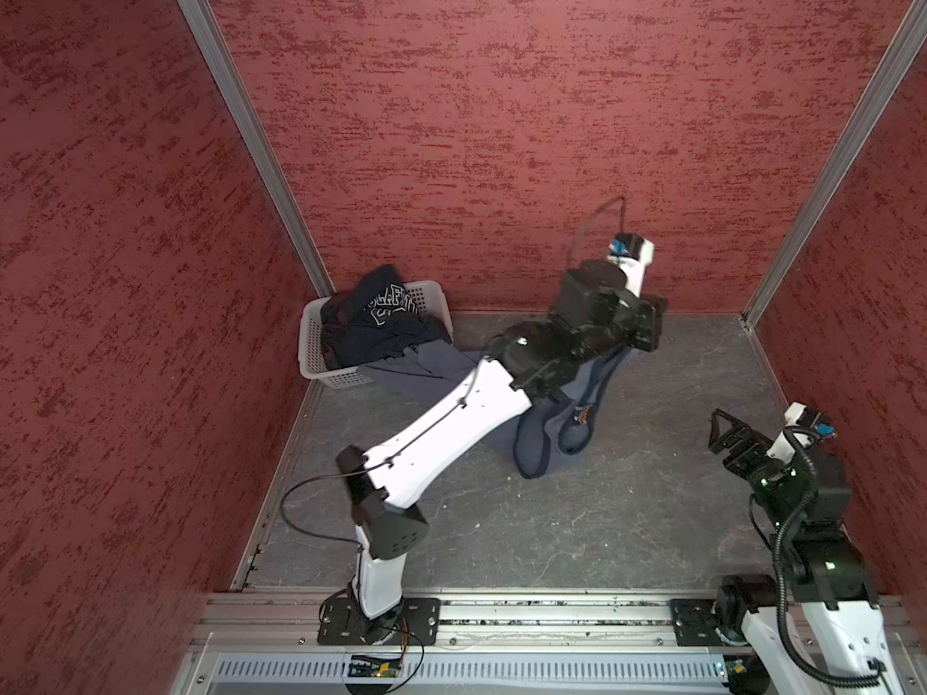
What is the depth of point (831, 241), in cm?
97.0
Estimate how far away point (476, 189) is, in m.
0.970
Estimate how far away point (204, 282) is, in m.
0.759
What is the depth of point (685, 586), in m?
0.800
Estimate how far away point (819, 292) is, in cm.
100.6
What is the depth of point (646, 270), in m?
0.559
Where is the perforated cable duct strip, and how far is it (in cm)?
(229, 670), 70.8 cm
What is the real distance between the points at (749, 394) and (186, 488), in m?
1.180
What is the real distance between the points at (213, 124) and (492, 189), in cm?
52.5
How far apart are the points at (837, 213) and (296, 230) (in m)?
1.231
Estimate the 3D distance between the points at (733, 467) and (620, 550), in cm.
30.6
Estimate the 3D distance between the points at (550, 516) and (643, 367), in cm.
46.8
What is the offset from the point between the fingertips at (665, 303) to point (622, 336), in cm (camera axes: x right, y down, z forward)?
-8.5, 5.3, -9.4
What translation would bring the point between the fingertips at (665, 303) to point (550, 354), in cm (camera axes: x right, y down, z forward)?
-18.0, 7.6, -17.2
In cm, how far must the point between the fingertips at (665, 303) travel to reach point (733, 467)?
26.6
